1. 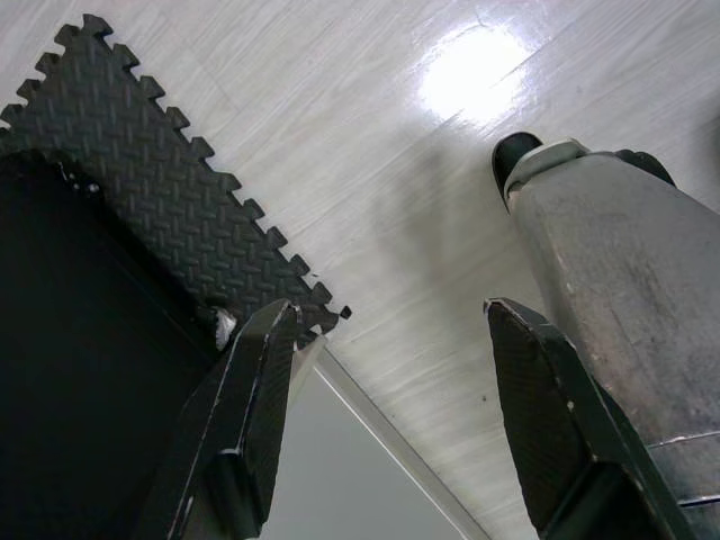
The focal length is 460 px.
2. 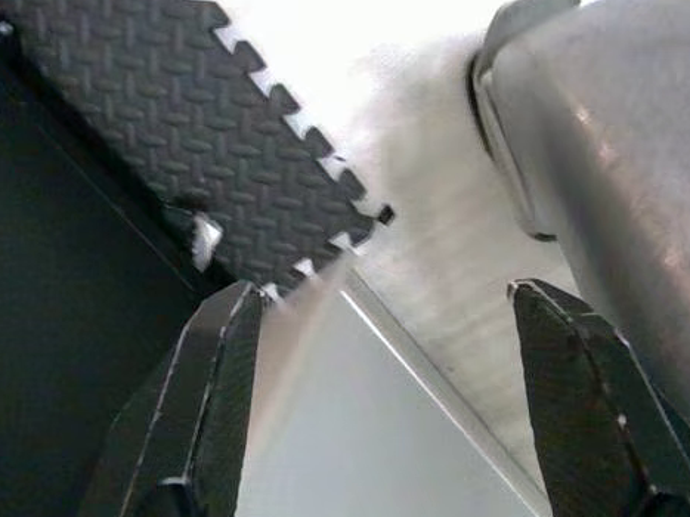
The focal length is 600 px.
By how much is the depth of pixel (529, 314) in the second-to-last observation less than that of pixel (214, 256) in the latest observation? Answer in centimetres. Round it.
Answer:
52 cm
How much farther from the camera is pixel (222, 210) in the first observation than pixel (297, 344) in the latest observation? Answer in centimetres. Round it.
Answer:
12 cm
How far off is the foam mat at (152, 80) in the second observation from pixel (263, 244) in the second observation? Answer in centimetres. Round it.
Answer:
19 cm
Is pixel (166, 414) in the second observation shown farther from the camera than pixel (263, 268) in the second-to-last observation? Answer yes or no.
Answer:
no
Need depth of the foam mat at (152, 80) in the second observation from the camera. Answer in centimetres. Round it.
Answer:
56 cm
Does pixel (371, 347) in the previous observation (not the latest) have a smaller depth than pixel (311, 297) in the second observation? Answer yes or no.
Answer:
no
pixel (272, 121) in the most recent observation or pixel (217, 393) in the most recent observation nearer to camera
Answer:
pixel (217, 393) in the most recent observation
